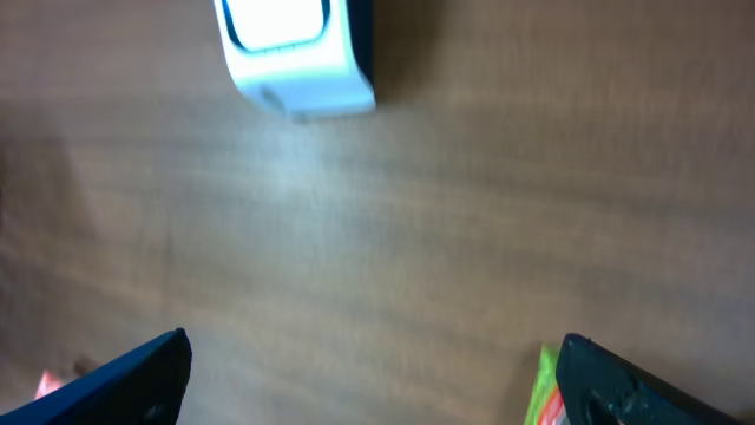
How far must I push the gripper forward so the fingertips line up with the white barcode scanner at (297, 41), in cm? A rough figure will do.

The fingertips would draw even with the white barcode scanner at (297, 41) after a forward move of 17 centimetres.

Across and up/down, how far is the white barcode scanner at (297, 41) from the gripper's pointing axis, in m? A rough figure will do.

In the gripper's own frame, pointing the fingers straight at the white barcode scanner at (297, 41) calls for a shift of 0.05 metres left and 0.07 metres up.

